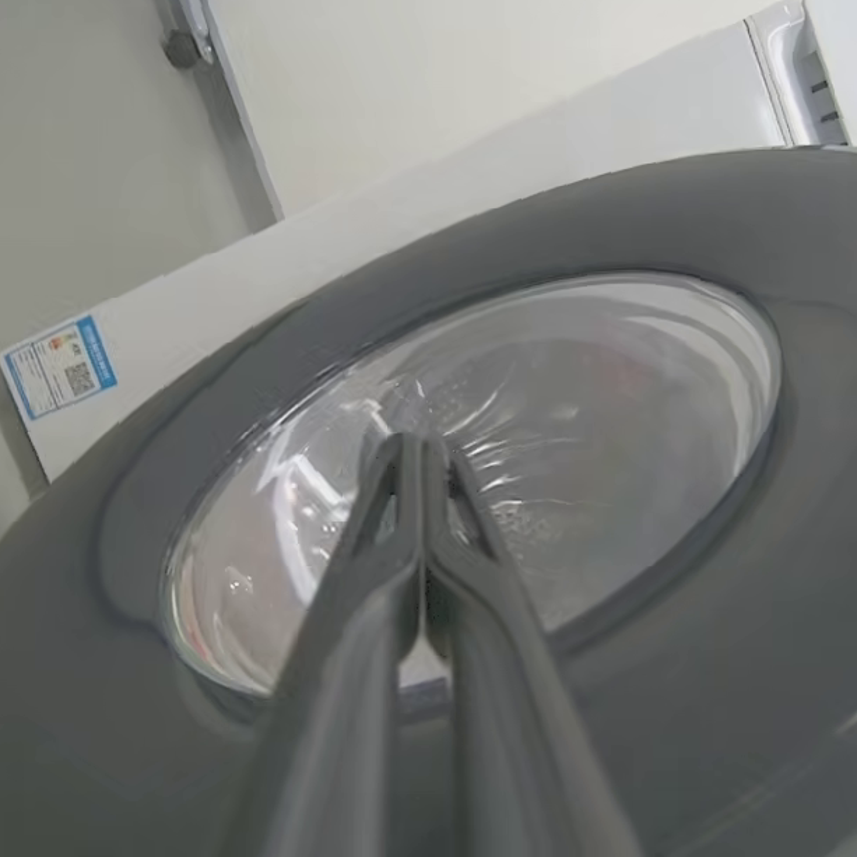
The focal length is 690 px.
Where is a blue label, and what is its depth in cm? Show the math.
Location: (59, 369)
Endpoints: (43, 334), (73, 405)
Span in pixels = sqrt((73 - 43)^2 + (405 - 334)^2) = 77 px
Actual span ≈ 6.5 cm
Depth = focal length * actual span / span in pixels = 690 * 6.5 / 77 = 58.2 cm
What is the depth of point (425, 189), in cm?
49.6
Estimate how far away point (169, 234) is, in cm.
91.2
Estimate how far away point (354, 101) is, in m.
1.050
